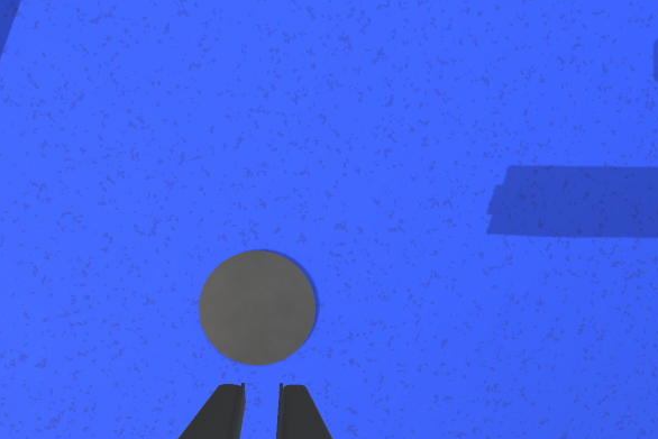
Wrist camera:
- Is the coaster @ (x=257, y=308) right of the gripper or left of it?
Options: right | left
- left
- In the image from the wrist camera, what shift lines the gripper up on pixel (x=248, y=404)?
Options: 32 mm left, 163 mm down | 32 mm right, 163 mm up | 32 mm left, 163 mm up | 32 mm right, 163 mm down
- 32 mm left, 163 mm down
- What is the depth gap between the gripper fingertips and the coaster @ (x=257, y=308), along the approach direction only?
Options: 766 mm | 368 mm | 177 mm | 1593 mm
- 177 mm
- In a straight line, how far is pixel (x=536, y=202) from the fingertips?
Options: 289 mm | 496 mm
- 289 mm
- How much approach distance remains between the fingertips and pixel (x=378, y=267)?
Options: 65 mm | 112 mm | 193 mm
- 193 mm
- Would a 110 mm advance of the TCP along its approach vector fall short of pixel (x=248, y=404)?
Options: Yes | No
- Yes
